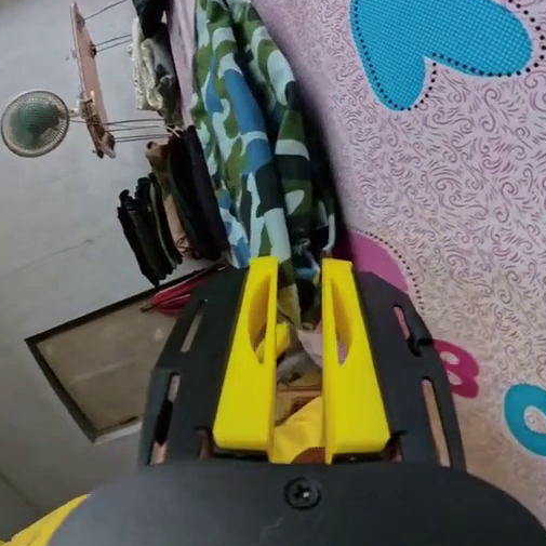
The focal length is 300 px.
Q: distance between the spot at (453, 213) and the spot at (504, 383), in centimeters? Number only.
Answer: 8.8
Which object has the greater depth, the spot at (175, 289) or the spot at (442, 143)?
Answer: spot at (175, 289)
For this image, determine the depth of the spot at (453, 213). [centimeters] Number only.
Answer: 12.0
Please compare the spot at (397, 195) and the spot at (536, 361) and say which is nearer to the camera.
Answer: spot at (536, 361)
